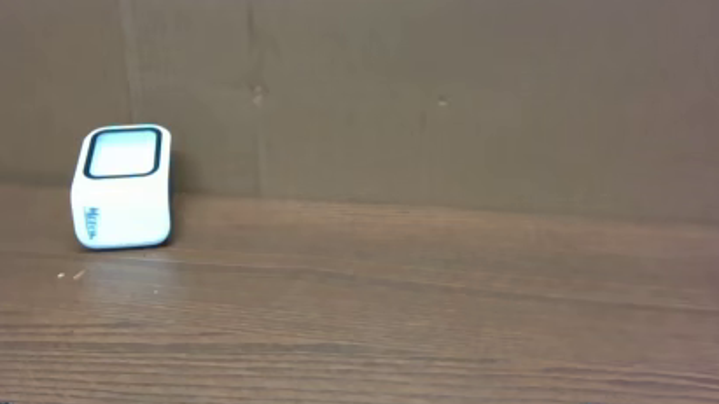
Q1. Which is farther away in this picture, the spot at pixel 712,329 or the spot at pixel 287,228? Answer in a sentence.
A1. Depth comparison of the spot at pixel 712,329 and the spot at pixel 287,228: the farther is the spot at pixel 287,228.

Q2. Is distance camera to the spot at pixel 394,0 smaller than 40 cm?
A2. no

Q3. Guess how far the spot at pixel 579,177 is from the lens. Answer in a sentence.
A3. In camera coordinates, the spot at pixel 579,177 has a depth of 60.3 cm.

